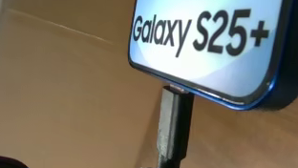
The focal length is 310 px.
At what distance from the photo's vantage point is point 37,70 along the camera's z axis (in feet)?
2.67

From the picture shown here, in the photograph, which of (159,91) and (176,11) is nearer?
(176,11)

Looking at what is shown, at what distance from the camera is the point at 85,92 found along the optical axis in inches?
33.56

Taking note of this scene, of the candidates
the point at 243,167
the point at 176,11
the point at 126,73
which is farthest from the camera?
the point at 126,73

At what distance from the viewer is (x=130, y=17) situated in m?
0.83

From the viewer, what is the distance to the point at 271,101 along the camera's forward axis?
2.16 inches

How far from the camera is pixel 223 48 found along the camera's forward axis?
0.06m

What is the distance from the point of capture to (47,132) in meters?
0.85

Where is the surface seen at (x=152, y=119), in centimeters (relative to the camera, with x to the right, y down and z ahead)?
(1.1, 10.1, 88.8)

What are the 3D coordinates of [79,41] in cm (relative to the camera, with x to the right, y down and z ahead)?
(-17.9, -11.2, 82.0)

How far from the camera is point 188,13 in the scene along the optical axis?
79 mm

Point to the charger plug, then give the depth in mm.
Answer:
(174, 124), 89 mm

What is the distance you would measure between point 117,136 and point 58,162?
174 millimetres

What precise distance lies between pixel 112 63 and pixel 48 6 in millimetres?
216

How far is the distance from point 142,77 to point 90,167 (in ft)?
0.97

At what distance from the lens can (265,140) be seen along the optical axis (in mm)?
427

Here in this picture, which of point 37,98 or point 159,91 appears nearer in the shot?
point 37,98
